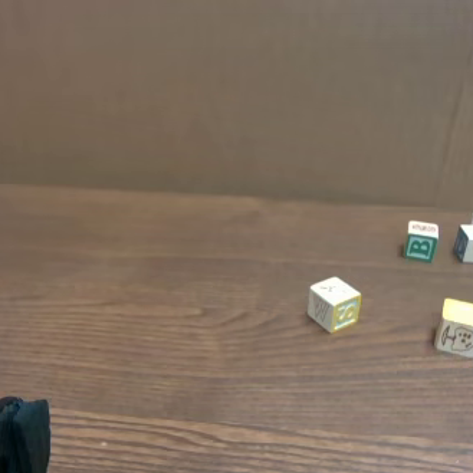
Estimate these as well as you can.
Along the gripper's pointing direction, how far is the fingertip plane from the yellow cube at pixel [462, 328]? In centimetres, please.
About 22.1 centimeters.

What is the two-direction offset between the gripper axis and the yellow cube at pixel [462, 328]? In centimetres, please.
15.2 centimeters right, 12.8 centimeters down.

